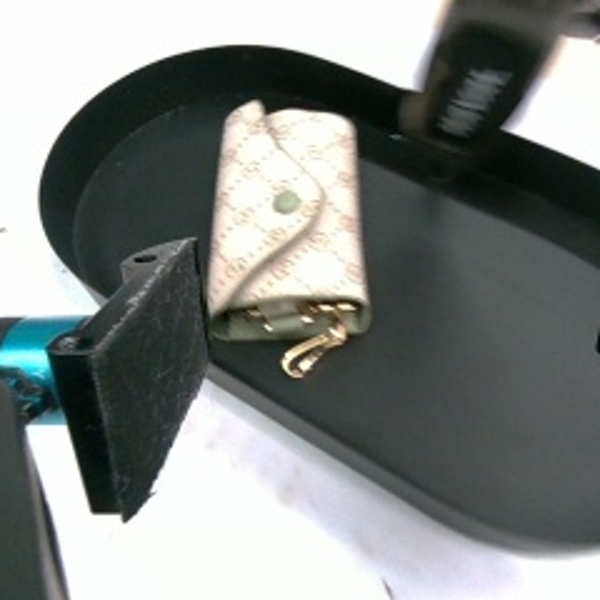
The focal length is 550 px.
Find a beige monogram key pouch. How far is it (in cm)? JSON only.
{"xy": [286, 273], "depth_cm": 20.1}
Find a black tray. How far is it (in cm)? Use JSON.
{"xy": [466, 403], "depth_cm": 20.5}
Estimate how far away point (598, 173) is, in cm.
22.9
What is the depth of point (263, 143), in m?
0.229
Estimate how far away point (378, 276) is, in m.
0.235
